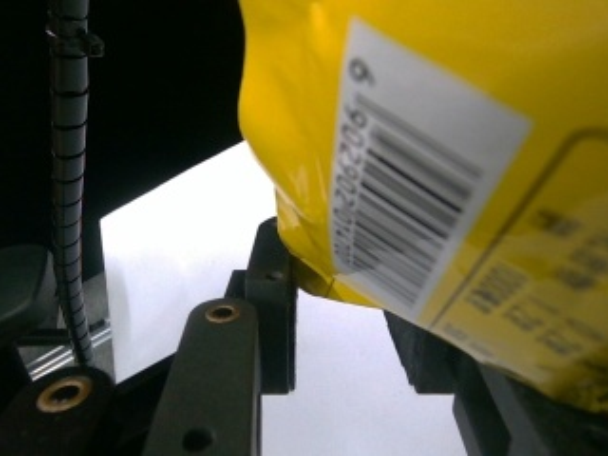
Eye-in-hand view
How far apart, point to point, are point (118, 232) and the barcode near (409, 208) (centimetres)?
38.7 cm
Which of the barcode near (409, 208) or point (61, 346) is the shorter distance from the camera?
the barcode near (409, 208)
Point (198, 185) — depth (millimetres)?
399 mm
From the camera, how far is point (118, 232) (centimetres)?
38.8 cm
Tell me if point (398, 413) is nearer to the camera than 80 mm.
nope
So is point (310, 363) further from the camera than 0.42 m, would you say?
nope
